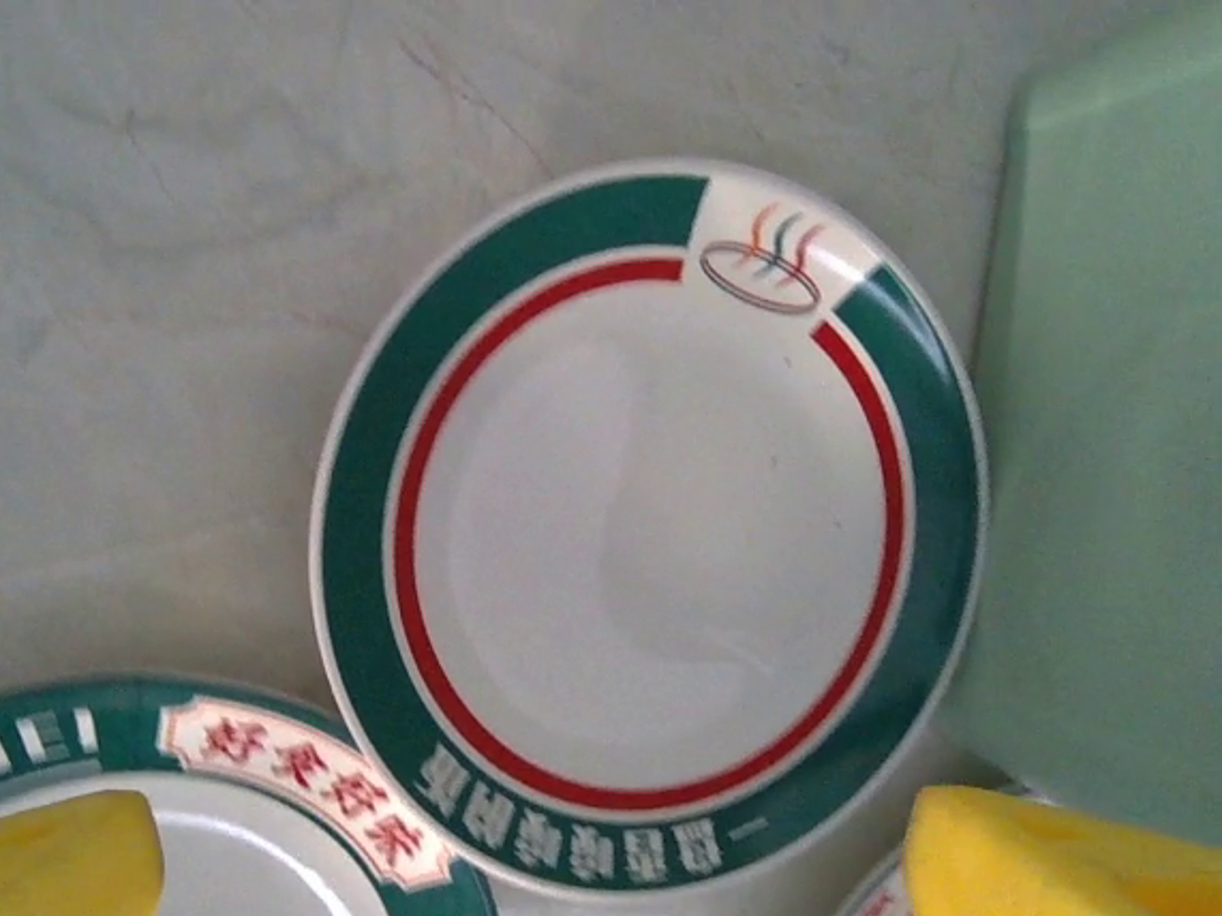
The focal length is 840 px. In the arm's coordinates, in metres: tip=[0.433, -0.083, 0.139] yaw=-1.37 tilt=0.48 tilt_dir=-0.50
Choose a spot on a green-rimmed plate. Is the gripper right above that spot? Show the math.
Green-rimmed plate: at (643, 536)
Going straight down, the gripper lands at: (384, 632)
Offset right in the picture: about 0.069 m
Offset up in the picture: about 0.019 m
Picture right, in the arm's axes = (cos(yaw), sin(yaw)) = (cos(-1.37), sin(-1.37)) = (0.199, -0.980)
Picture up, in the arm's axes = (-sin(yaw), cos(yaw)) = (0.980, 0.199)
Move = offset right * picture right + offset up * picture up = 0.069 * (0.199, -0.980) + 0.019 * (0.980, 0.199) = (0.032, -0.064) m
Target = tip + move = (0.433, -0.083) + (0.032, -0.064) = (0.465, -0.147) m
Distance to move = sqrt(0.032^2 + (-0.064)^2) = 0.072 m
Lined up (within 0.02 m)? 0.072 >= 0.02, so no
